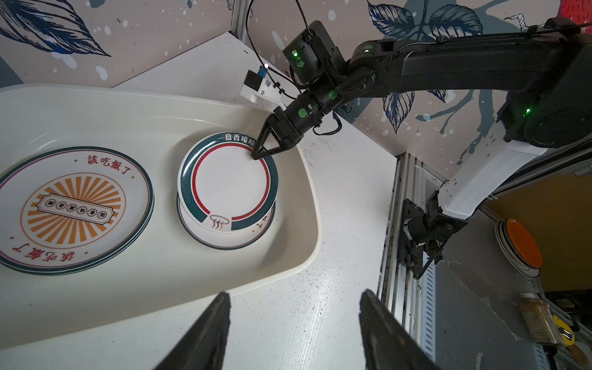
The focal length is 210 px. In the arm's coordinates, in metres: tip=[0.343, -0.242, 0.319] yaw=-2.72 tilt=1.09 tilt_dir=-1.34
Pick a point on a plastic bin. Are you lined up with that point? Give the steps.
Plastic bin: at (160, 272)
Spot straight below the gripper: (225, 321)
Gap right in the image ≈ -0.109 m
Gap up in the image ≈ 0.060 m
Image right, in the arm's axes = (cos(yaw), sin(yaw)) = (cos(-2.72), sin(-2.72)) = (-0.912, -0.409)
Image up, in the arm's axes = (-sin(yaw), cos(yaw)) = (0.409, -0.912)
Move = gap right * image right + gap up * image up = -0.109 * (-0.912, -0.409) + 0.060 * (0.409, -0.912) = (0.124, -0.010) m
Goal = tip + move = (0.343, -0.242) + (0.124, -0.010) = (0.467, -0.252) m
Distance to move = sqrt(0.124^2 + (-0.010)^2) = 0.124 m
Lined up (within 0.02 m)? 0.124 >= 0.02, so no
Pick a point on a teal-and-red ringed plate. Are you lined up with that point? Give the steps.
Teal-and-red ringed plate: at (229, 186)
Spot straight below the gripper: (225, 321)
Gap right in the image ≈ -0.033 m
Gap up in the image ≈ 0.211 m
Image right, in the arm's axes = (cos(yaw), sin(yaw)) = (cos(-2.72), sin(-2.72)) = (-0.912, -0.409)
Image up, in the arm's axes = (-sin(yaw), cos(yaw)) = (0.409, -0.912)
Move = gap right * image right + gap up * image up = -0.033 * (-0.912, -0.409) + 0.211 * (0.409, -0.912) = (0.116, -0.179) m
Goal = tip + move = (0.343, -0.242) + (0.116, -0.179) = (0.459, -0.421) m
Distance to move = sqrt(0.116^2 + (-0.179)^2) = 0.213 m
Lined up (within 0.02 m)? 0.213 >= 0.02, so no
